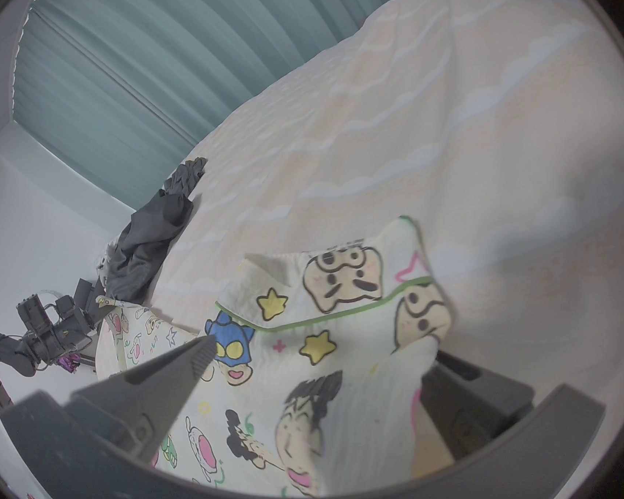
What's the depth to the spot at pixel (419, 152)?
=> Somewhere near 111 mm.
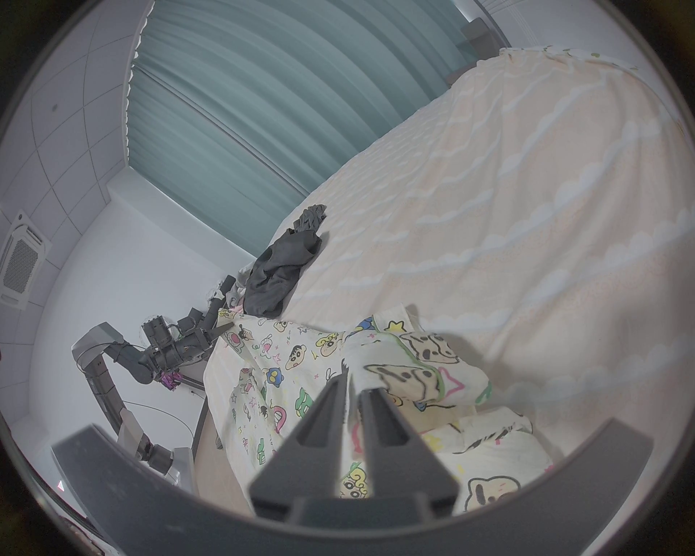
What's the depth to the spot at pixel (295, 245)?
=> Somewhere near 484 mm.
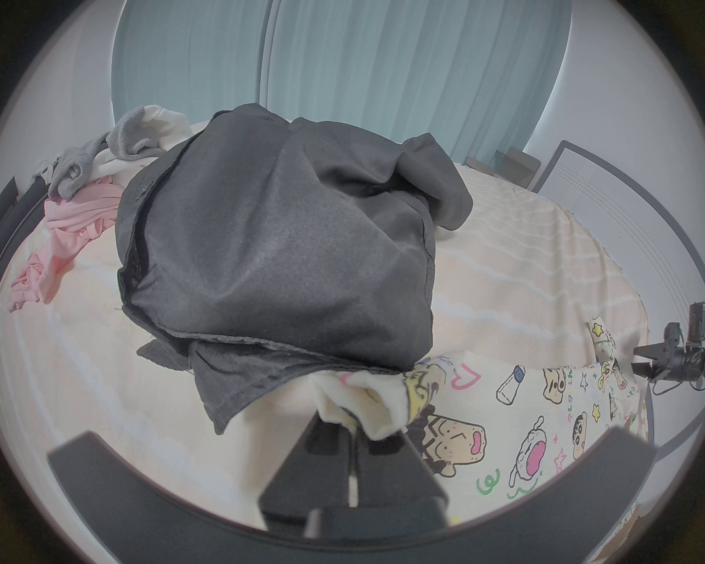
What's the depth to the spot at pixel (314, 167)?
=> Somewhere near 86 mm.
